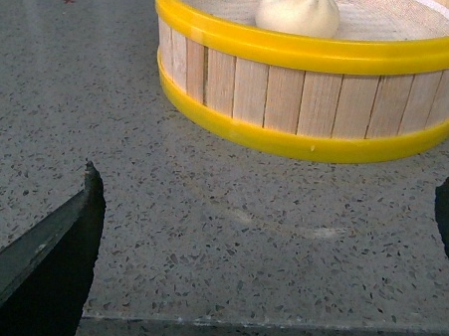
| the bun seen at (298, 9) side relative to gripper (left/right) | Right |
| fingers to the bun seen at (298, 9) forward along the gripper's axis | 178 millimeters |
